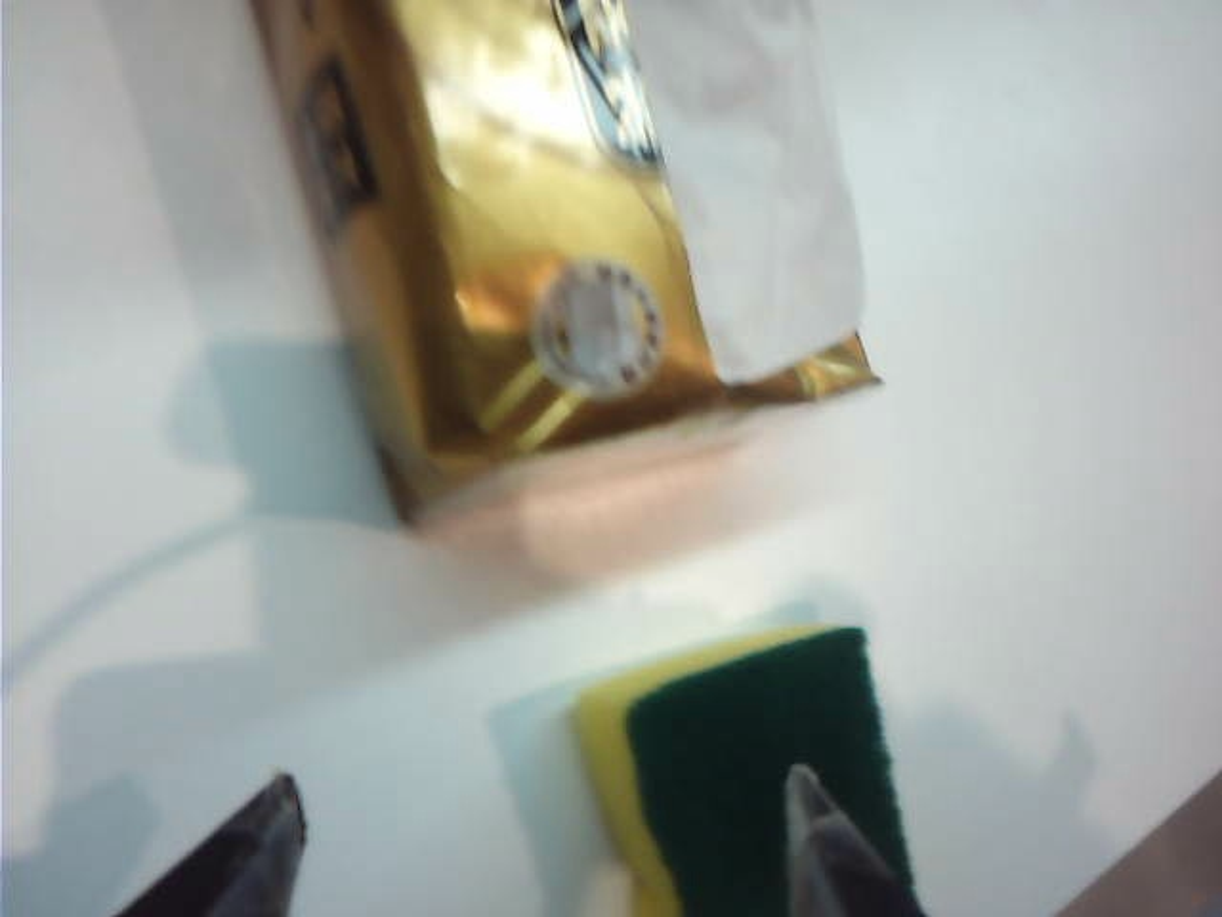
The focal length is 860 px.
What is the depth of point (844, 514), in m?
0.25
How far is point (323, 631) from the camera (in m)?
0.18
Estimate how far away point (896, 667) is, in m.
0.25
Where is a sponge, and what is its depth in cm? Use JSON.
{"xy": [694, 736], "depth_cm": 18.4}
